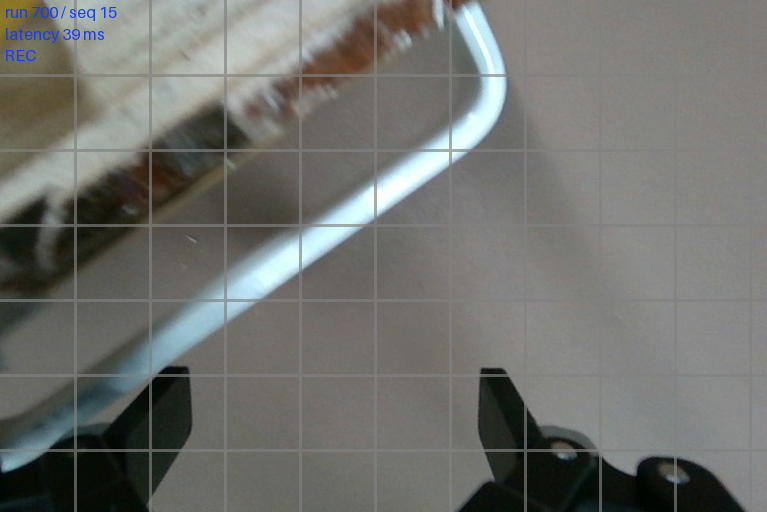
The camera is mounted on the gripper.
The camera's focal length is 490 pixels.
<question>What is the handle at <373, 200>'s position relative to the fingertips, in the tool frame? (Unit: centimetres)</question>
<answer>It needs 1.3 cm to the right, 6.9 cm up and 4.5 cm back.</answer>
